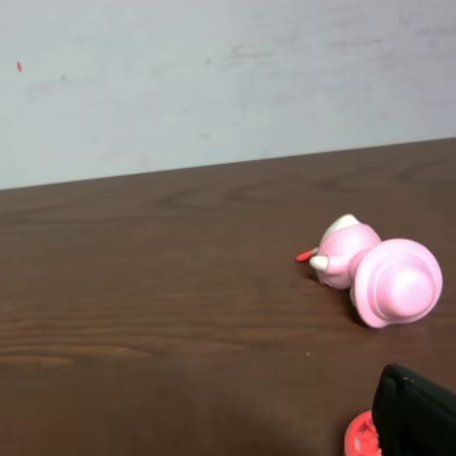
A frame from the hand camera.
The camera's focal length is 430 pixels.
Prompt: From the camera's view, which way, left or right, would the pink toy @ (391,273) need to slide to meet the gripper? Answer in JSON.
Response: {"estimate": "left"}

Prompt: Suppose the image were accidentally flipped top-to-bottom. On which side of centre would the pink toy then be, left or right? Answer in JSON.
Response: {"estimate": "right"}

